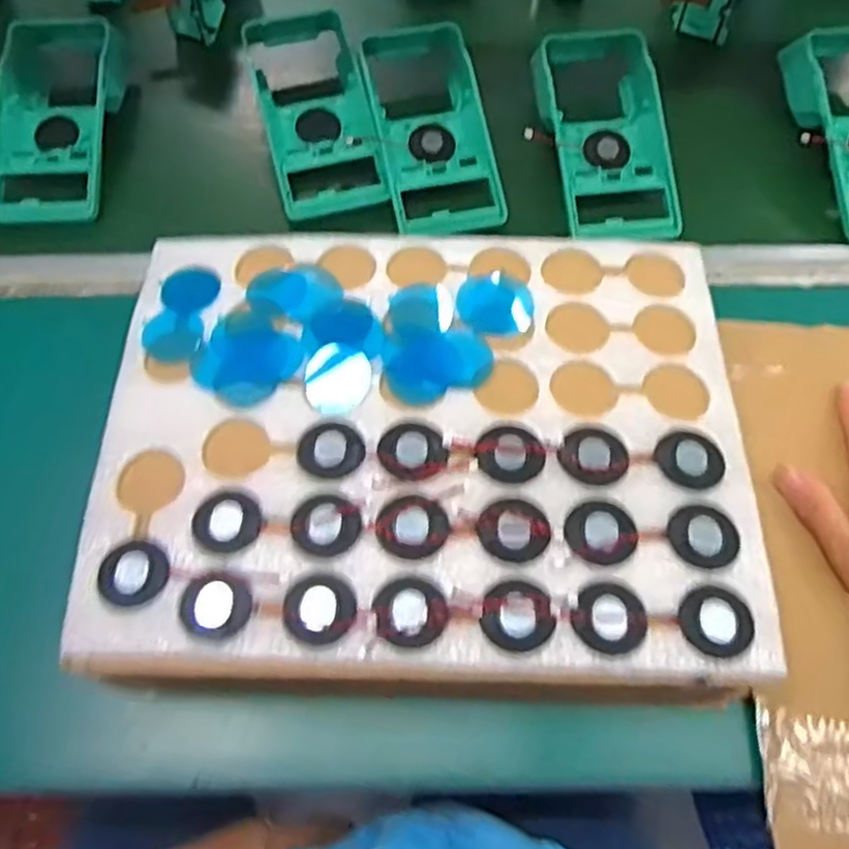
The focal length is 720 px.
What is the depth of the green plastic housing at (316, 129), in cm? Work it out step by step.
Opposite edges: (291, 16), (340, 213)
True size ≈ 15.7 cm
Size in pixels = √((340 - 291)² + (213 - 16)²) = 203 px
Distance = focal length · true size / size in pixels = 720 · 15.7 / 203 = 55.7 cm
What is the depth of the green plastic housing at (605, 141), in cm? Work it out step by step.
Opposite edges: (587, 32), (623, 238)
True size ≈ 15.6 cm
Size in pixels = √((623 - 587)² + (238 - 32)²) = 209 px
Distance = focal length · true size / size in pixels = 720 · 15.6 / 209 = 53.7 cm
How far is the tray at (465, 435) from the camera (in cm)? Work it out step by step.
Opposite edges: (69, 588), (779, 606)
True size ≈ 36.9 cm
Size in pixels = √((779 - 69)² + (606 - 588)²) = 710 px
Distance = focal length · true size / size in pixels = 720 · 36.9 / 710 = 37.4 cm
